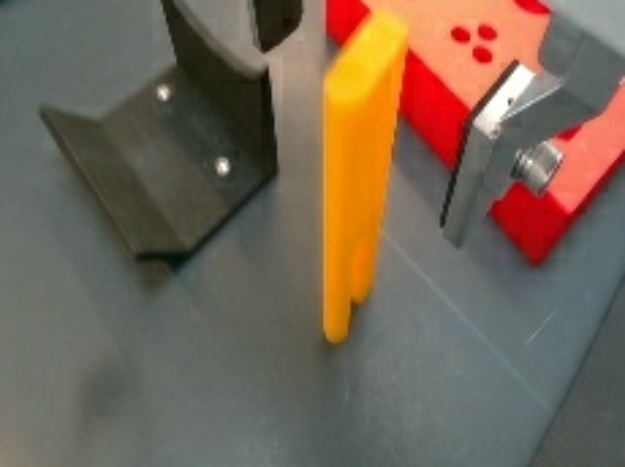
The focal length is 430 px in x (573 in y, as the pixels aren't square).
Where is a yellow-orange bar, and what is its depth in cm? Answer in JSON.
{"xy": [362, 88], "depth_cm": 13.6}
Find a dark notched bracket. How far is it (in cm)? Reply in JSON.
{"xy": [186, 150], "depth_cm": 30.5}
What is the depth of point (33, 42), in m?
0.361
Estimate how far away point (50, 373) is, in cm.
24.0
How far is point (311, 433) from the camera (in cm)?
23.1
